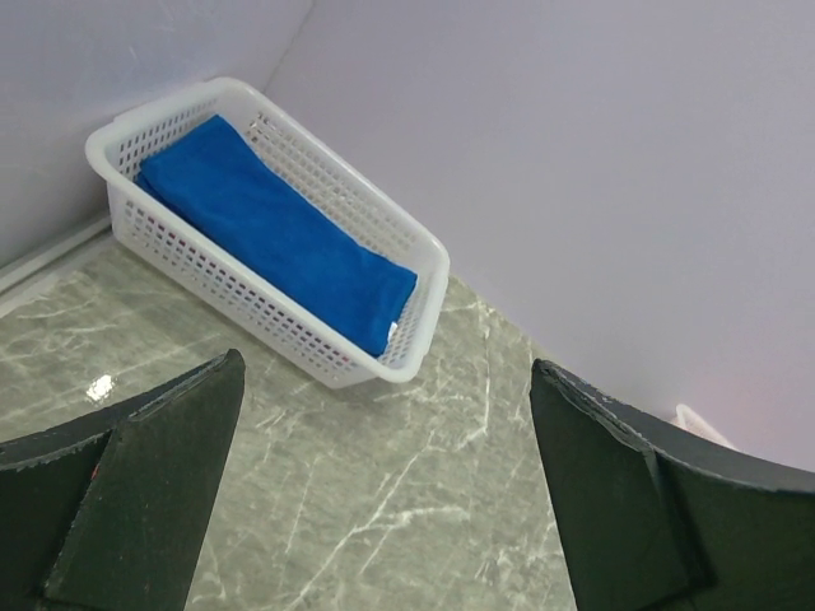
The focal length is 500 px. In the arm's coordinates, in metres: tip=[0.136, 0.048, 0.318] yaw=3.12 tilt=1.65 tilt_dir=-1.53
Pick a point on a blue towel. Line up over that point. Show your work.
Blue towel: pixel (210, 178)
Spot straight below the gripper: (106, 600)
Error right in the image ~ -0.070 m (measured in the arm's xy plane; from this camera angle, the point appears right of the landing spot)
Error up in the image ~ 0.369 m
Image right, in the arm's axes = (cos(yaw), sin(yaw)) = (cos(3.12), sin(3.12)) = (-1.000, 0.022)
Image up, in the arm's axes = (-sin(yaw), cos(yaw)) = (-0.022, -1.000)
Move = error right * image right + error up * image up = -0.070 * (-1.000, 0.022) + 0.369 * (-0.022, -1.000) = (0.062, -0.371) m
Goal = tip + move = (0.136, 0.048) + (0.062, -0.371) = (0.198, -0.323) m
Length of the move = sqrt(0.062**2 + (-0.371)**2) = 0.376 m
Lined up before moving (within 0.02 m)? 0.376 >= 0.02, so no
